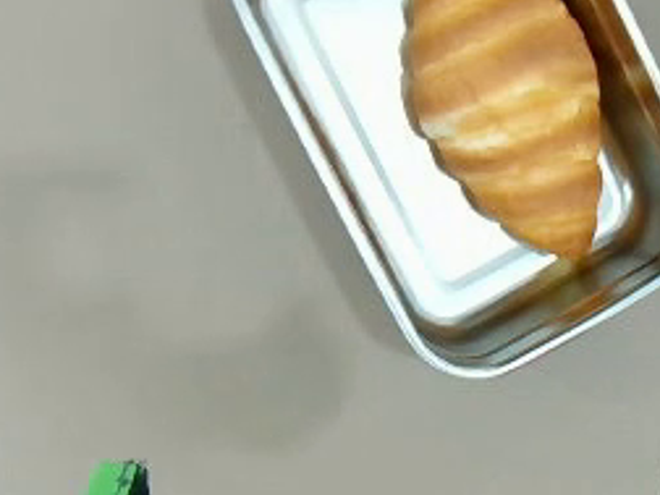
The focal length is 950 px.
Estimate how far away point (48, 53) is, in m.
0.357
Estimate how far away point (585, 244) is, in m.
0.369
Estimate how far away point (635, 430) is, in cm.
40.0
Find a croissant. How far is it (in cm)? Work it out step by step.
Position in the image: (501, 74)
Endpoints: (427, 134), (580, 33)
Apparent size = √((580 − 427)² + (134 − 33)²) = 183 px
True size ≈ 6.8 cm
Distance from the camera = focal length × true size / apparent size = 950 × 6.8 / 183 = 35.3 cm
